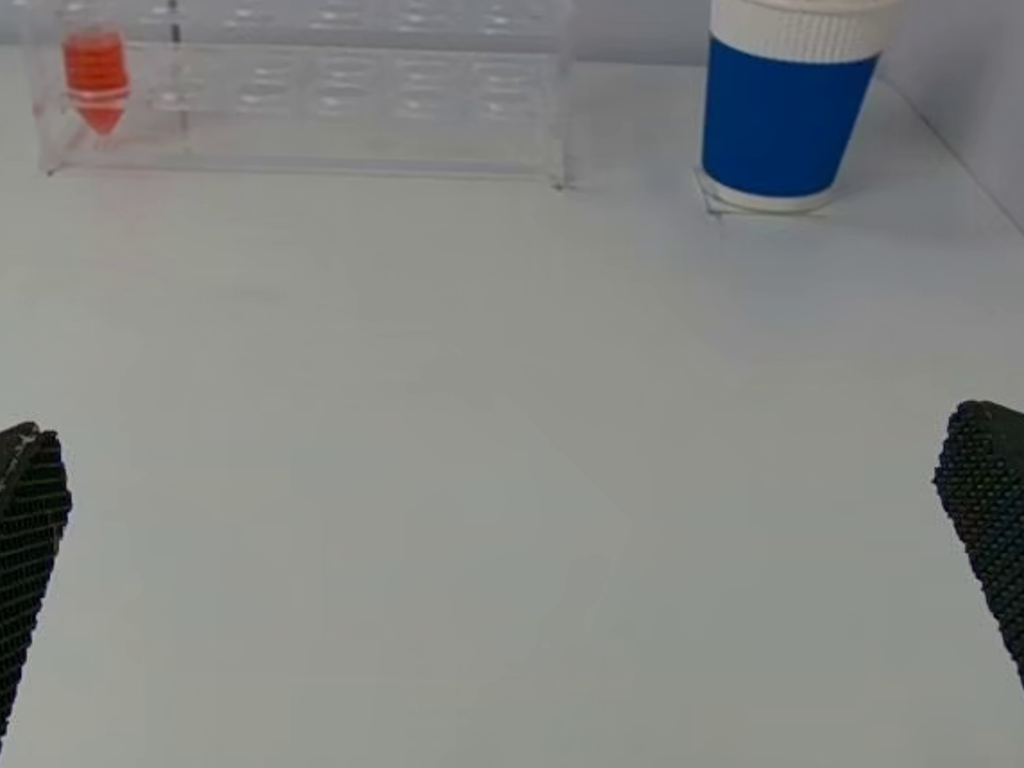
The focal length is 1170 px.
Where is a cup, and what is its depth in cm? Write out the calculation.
Location: (790, 42)
Opposite edges: (708, 78), (867, 88)
Span in the image = sqrt((867 - 708)^2 + (88 - 78)^2) = 159 px
Real span ≈ 6.3 cm
Depth = focal length * real span / span in the image = 1170 * 6.3 / 159 = 46.4 cm
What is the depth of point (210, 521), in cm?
33.6
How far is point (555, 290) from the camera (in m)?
0.45
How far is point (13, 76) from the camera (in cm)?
62.6
